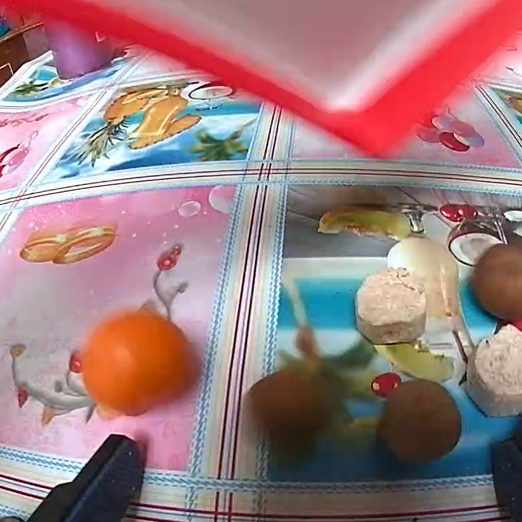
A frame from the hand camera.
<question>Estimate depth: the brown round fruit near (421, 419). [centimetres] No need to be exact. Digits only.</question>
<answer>11</answer>
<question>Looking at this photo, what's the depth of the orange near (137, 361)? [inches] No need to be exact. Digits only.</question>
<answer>4</answer>
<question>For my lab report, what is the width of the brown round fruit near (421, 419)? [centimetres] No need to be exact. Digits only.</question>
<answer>2</answer>
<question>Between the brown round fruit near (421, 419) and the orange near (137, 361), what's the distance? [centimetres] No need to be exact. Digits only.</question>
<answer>8</answer>
